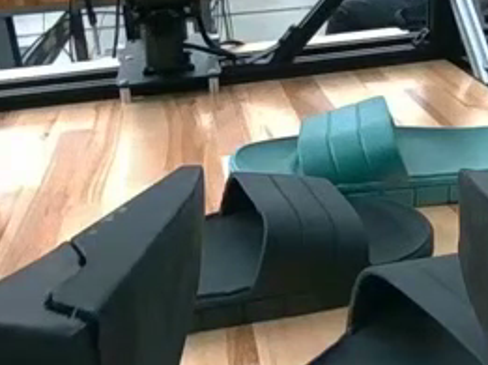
To stop the teal slide @ column 386, row 161 from being pushed sideways into the black slide @ column 294, row 240, which side of the teal slide @ column 386, row 161 should a stopper go on, left or right, as the camera sees it?
1) right 2) left
2)
If you walked around to the far side and faced the camera, would the teal slide @ column 386, row 161 be on your left or right relative to the black slide @ column 294, row 240?
1) left 2) right
1)
